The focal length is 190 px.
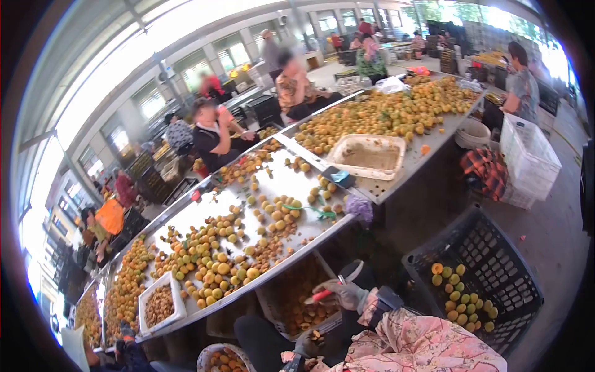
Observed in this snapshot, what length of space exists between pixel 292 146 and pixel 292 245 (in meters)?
0.76

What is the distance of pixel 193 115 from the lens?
1.29 meters

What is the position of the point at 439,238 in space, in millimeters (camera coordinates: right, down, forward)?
(396, 150, 451)

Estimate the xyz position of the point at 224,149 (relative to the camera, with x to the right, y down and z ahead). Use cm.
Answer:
(-67.1, -31.3, 144.1)

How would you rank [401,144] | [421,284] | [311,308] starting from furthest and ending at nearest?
[401,144] > [311,308] > [421,284]

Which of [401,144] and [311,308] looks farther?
[401,144]

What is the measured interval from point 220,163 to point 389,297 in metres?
1.70

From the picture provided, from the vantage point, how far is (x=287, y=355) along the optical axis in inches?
15.37

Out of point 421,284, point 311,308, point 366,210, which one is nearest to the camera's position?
point 421,284

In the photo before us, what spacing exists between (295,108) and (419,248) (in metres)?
1.95

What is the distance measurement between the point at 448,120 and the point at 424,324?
1.37 meters

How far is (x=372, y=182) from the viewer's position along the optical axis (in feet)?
2.94

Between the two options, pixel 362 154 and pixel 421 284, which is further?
pixel 362 154

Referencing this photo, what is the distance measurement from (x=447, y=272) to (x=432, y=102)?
1.38m

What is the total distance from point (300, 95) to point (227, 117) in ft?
2.61

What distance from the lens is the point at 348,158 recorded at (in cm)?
106.7

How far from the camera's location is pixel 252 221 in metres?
0.94

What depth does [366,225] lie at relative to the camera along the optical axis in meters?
1.19

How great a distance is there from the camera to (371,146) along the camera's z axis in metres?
1.06

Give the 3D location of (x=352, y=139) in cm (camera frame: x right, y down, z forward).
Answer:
(27.5, -28.5, 108.6)

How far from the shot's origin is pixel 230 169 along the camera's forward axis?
1.38 m

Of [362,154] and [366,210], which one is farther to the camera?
[362,154]

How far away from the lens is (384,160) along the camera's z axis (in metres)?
0.98
